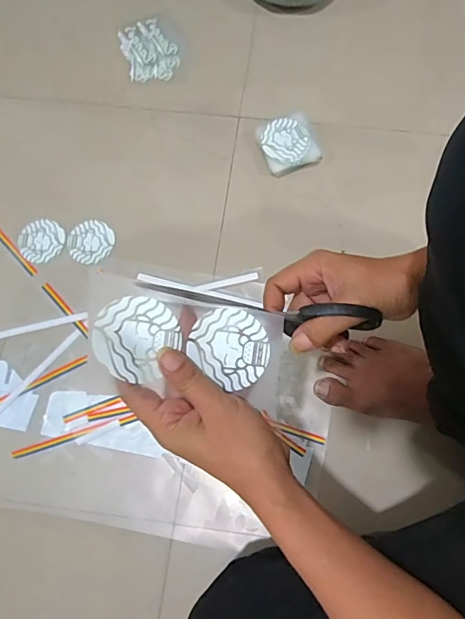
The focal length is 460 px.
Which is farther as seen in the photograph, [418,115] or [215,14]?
[215,14]

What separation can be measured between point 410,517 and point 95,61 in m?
0.832

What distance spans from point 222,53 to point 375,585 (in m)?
0.770

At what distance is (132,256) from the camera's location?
2.278 feet

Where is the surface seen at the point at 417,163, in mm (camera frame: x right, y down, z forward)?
(277, -215, 688)

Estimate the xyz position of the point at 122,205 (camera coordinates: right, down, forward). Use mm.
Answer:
(-159, -149, 716)

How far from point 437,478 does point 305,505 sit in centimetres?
28.6

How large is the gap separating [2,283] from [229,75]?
46.5cm

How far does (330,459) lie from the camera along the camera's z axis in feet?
1.869

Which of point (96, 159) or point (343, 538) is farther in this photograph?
point (96, 159)

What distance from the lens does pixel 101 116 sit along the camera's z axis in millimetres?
767

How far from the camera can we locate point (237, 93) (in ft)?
2.460

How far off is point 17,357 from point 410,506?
0.559 meters

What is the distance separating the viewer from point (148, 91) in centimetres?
77.5

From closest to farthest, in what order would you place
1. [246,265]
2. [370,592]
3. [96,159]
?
1. [370,592]
2. [246,265]
3. [96,159]

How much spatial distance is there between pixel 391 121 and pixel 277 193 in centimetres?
21.1

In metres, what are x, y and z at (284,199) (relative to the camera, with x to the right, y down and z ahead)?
(0.078, -0.156, 0.684)

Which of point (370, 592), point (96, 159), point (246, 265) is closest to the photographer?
point (370, 592)

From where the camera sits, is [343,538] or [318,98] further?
[318,98]

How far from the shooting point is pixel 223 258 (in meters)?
0.674

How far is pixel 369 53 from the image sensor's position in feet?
2.488

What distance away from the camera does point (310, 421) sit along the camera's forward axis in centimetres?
58.9

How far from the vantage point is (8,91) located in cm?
80.2
